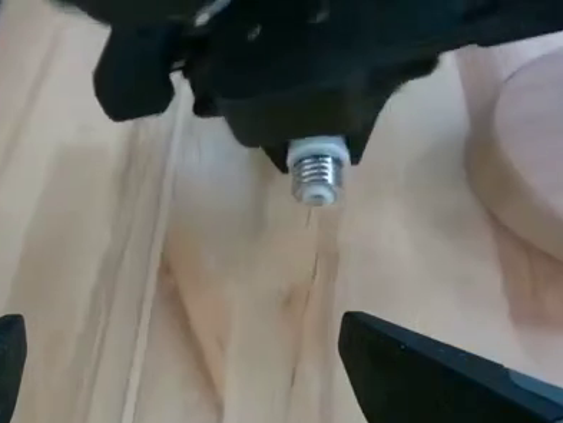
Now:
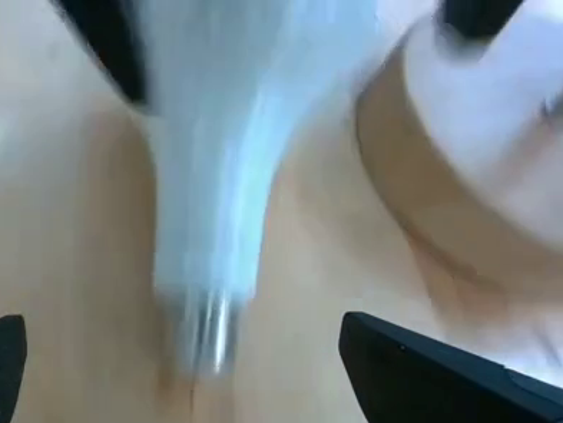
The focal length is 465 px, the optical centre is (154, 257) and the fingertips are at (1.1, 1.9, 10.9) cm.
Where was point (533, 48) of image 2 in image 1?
out of view
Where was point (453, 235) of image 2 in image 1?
[530, 228]
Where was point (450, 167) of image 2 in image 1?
[521, 181]
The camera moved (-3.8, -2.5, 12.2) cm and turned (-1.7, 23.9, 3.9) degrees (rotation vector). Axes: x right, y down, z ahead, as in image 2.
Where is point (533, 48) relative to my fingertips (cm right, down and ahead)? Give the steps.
Same point in image 1: out of view, so can't triangulate
Depth by eye ≈ 21.2 cm
Right of the camera ≈ 17.5 cm
Down from the camera ≈ -9.7 cm
From the fingertips = (right, down, depth) − fingertips = (17.5, -9.7, 21.2) − (1.1, 1.9, 10.9) = (16.4, -11.6, 10.3) cm
Between the fingers? no
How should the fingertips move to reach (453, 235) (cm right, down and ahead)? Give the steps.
Same point in image 1: (530, 228)
Lens distortion: small
With the camera's turn undone = (530, 228) rotated by (1.7, -23.9, -3.9) degrees = (277, 206)
Parallax in x = 277 − 453 = -176 px
Pixels from centre = 277 − 154 = 123 px
Depth = (focal length × move right − pixels from centre × move ahead) / parallax = (465 × (-3.8) − 123 × 12.2) / (-176) = (-1767 − 1500.6) / (-176) = -3267.6 / (-176) = 18.6 cm
Right of the camera = (x − centre x) × depth / focal length = (453 − 154) × 18.6 / 465 = 12.0 cm
Down from the camera = (y − centre y) × depth / focal length = (235 − 257) × 18.6 / 465 = -0.9 cm
From the fingertips = (right, down, depth) − fingertips = (12.0, -0.9, 18.6) − (1.1, 1.9, 10.9) = (10.9, -2.8, 7.7) cm
Between the fingers? no
